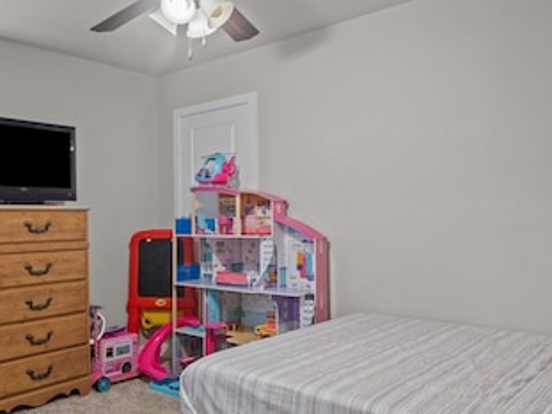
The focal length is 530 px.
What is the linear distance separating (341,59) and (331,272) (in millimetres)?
1454

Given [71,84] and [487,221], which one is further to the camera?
[71,84]

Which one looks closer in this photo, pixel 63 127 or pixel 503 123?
pixel 503 123

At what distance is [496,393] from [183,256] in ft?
9.09

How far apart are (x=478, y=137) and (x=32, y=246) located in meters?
2.83

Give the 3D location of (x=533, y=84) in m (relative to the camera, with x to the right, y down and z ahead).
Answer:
(1.35, -0.64, 2.97)

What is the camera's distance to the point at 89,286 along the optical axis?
3.99 m

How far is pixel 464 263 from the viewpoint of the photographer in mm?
3183

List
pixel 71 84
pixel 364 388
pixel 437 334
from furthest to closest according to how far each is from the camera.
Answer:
pixel 71 84, pixel 437 334, pixel 364 388

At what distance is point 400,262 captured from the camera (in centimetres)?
341

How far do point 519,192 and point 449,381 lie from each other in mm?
1394

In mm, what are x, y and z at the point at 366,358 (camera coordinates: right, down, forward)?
(382, 654, 2311)

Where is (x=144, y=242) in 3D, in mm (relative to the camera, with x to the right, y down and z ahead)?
(-1103, 300, 4309)

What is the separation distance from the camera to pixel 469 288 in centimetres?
316

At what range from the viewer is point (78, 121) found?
13.7 feet

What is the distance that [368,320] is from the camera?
3.13 meters

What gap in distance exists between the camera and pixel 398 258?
3416 mm

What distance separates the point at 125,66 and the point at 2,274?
2.11 metres

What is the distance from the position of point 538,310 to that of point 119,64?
11.6 ft

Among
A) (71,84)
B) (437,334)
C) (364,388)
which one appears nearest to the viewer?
(364,388)

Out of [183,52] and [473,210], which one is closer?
[473,210]

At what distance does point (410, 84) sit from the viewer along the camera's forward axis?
11.1 feet

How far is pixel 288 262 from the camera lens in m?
3.81
